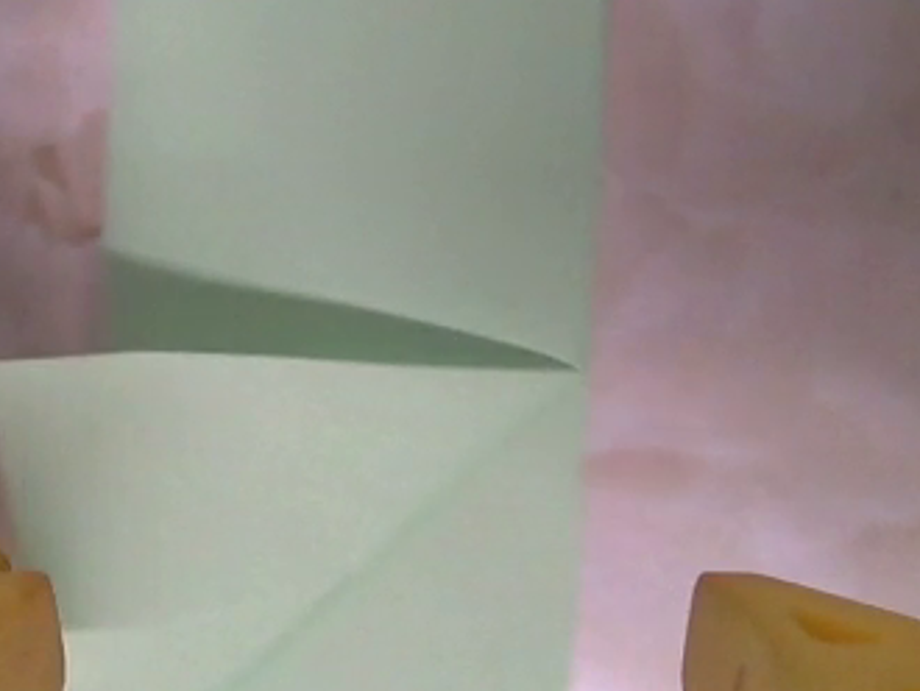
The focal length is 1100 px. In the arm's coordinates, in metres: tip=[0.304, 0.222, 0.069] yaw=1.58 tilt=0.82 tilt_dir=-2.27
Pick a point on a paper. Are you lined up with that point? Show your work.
Paper: pixel (296, 508)
Going straight down, the gripper lands at: (667, 509)
Gap right in the image ≈ -0.063 m
Gap up in the image ≈ -0.007 m
Image right, in the arm's axes = (cos(yaw), sin(yaw)) = (cos(1.58), sin(1.58)) = (-0.009, 1.000)
Image up, in the arm's axes = (-sin(yaw), cos(yaw)) = (-1.000, -0.009)
Move = gap right × image right + gap up × image up = -0.063 × (-0.009, 1.000) + (-0.007) × (-1.000, -0.009) = (0.008, -0.063) m
Goal = tip + move = (0.304, 0.222) + (0.008, -0.063) = (0.312, 0.159) m
Length of the move = √(0.008² + (-0.063)²) = 0.064 m
Lined up (within 0.02 m)? 0.064 ≥ 0.02, so no
